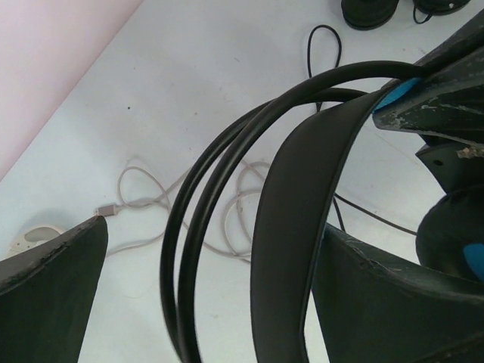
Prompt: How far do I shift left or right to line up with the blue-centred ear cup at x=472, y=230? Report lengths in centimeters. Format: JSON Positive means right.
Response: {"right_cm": 12.8}

